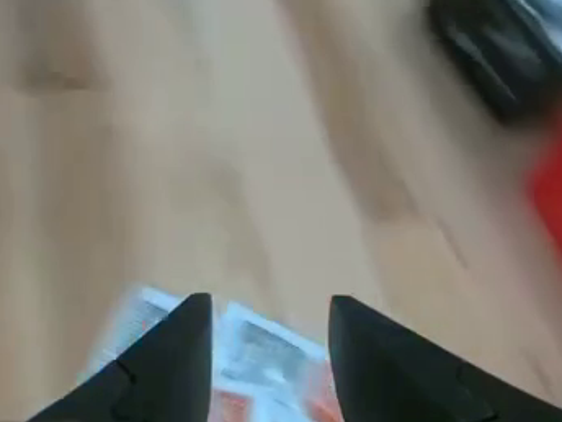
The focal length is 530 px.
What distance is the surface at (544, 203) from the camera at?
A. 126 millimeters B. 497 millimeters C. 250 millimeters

C

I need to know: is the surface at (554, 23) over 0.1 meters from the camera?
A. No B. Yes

B

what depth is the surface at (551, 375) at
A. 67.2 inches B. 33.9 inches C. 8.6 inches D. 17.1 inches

C

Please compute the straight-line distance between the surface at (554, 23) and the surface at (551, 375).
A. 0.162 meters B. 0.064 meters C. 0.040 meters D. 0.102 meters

A

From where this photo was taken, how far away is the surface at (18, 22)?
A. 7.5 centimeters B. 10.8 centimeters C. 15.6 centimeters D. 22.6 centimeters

D

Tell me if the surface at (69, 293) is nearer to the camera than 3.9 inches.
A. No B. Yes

A

